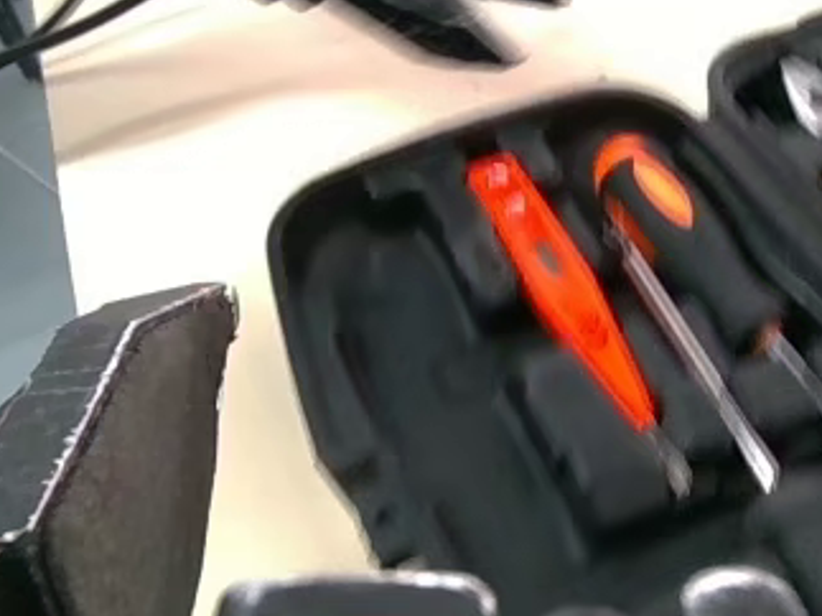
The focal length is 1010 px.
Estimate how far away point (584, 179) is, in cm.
31.7
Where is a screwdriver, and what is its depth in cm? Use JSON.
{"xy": [556, 278], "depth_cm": 27.9}
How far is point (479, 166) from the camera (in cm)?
31.6
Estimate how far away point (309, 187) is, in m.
0.305
